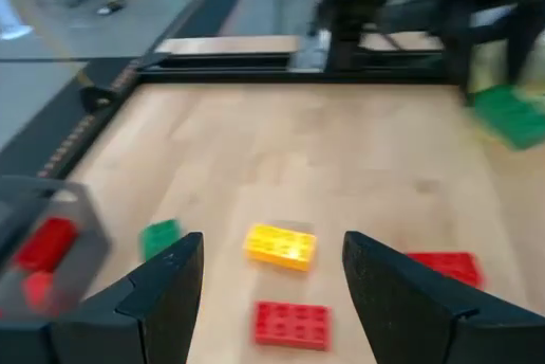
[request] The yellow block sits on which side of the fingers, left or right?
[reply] right
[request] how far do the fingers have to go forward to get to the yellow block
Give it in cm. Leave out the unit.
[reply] 20.3
